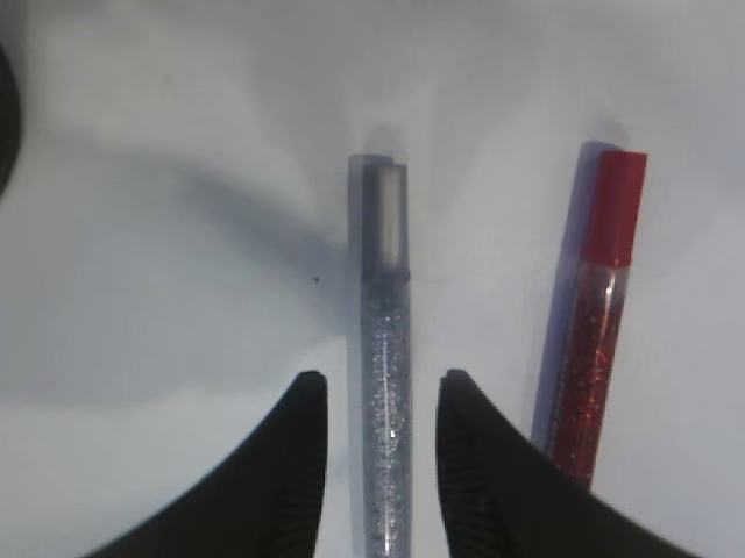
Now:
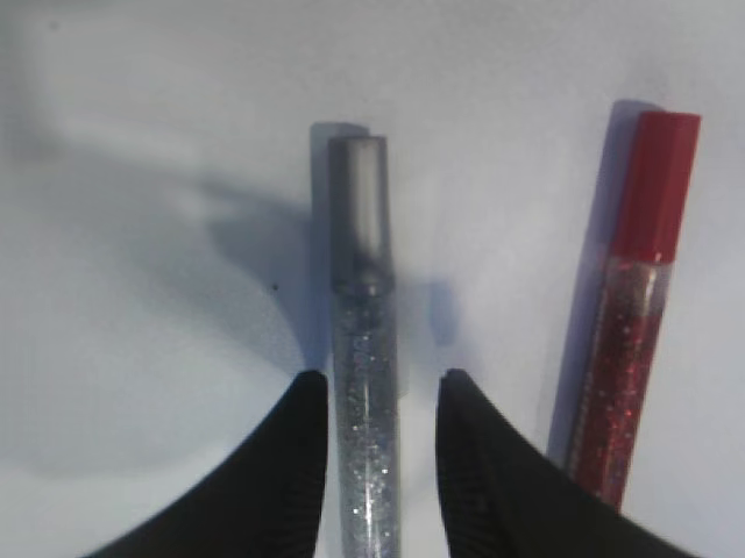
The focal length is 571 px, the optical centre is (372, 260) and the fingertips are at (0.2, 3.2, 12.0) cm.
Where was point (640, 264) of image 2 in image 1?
[604, 267]
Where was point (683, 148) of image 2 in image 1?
[635, 178]
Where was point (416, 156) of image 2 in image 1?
[428, 180]
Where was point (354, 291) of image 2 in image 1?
[379, 281]
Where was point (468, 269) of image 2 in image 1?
[467, 269]
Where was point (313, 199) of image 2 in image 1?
[349, 211]
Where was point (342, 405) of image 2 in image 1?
[367, 373]
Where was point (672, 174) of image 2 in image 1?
[625, 197]
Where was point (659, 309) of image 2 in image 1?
[619, 303]
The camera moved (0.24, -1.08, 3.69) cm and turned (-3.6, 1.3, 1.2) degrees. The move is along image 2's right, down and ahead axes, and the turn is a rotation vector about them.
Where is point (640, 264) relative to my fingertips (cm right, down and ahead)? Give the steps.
In image 1: (604, 267)
Lens distortion: small
Without the rotation = (604, 267) rotated by (3.6, -1.3, -1.2) degrees = (589, 227)
Parallax in x = 589 - 640 = -51 px
Pixels from centre = 589 - 372 = 217 px
Depth = (focal length * move right - pixels from centre * move ahead) / parallax = (571 * 0.24 - 217 * 3.69) / (-51) = (137.04 - 800.73) / (-51) = -663.69 / (-51) = 13.0 cm
Right of the camera = (x - centre x) * depth / focal length = (640 - 372) * 13.0 / 571 = 6.1 cm
Down from the camera = (y - centre y) * depth / focal length = (264 - 260) * 13.0 / 571 = 0.1 cm
From the fingertips = (right, down, depth) - fingertips = (6.1, 0.1, 13.0) - (0.2, 3.2, 12.0) = (5.9, -3.1, 1.0) cm
Would closing now pinch that exact spot? no
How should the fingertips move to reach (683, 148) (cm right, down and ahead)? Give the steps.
In image 1: (635, 178)
Lens distortion: small
Without the rotation = (635, 178) rotated by (3.6, -1.3, -1.2) degrees = (620, 137)
Parallax in x = 620 - 683 = -63 px
Pixels from centre = 620 - 372 = 248 px
Depth = (focal length * move right - pixels from centre * move ahead) / parallax = (571 * 0.24 - 248 * 3.69) / (-63) = (137.04 - 915.12) / (-63) = -778.08 / (-63) = 12.4 cm
Right of the camera = (x - centre x) * depth / focal length = (683 - 372) * 12.4 / 571 = 6.8 cm
Down from the camera = (y - centre y) * depth / focal length = (148 - 260) * 12.4 / 571 = -2.4 cm
From the fingertips = (right, down, depth) - fingertips = (6.8, -2.4, 12.4) - (0.2, 3.2, 12.0) = (6.6, -5.6, 0.4) cm
Would closing now pinch that exact spot? no
